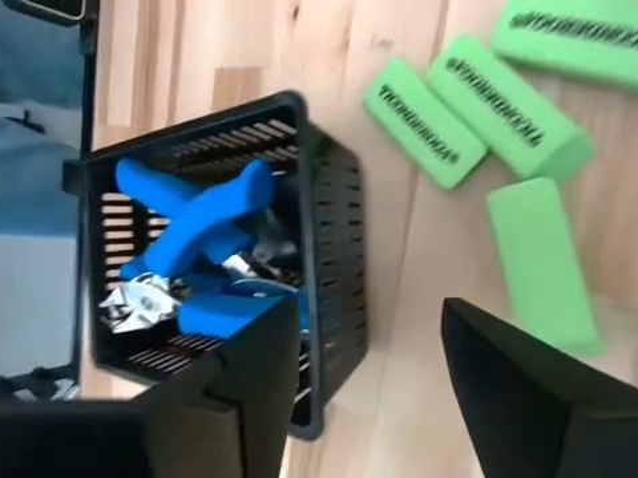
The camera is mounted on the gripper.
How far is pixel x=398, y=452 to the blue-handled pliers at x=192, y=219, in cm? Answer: About 12.7 cm
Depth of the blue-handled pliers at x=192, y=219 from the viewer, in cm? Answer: About 16.3 cm
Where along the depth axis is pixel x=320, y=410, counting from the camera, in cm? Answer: About 13.7 cm
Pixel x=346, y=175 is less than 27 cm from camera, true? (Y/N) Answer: Y
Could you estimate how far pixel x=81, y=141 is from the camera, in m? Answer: About 0.346 m
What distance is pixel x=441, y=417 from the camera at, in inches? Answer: About 6.6 in
